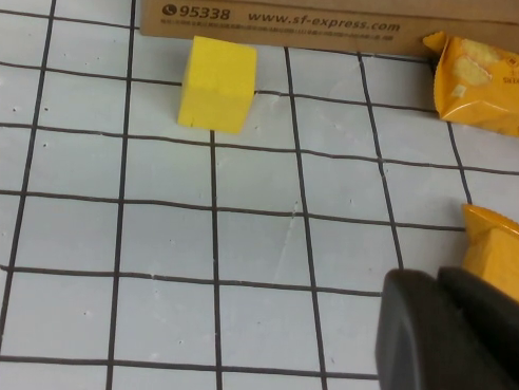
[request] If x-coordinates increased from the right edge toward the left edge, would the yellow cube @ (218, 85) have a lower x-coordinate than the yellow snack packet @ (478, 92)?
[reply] no
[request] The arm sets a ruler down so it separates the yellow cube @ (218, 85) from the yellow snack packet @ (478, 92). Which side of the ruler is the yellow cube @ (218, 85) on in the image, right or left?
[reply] left
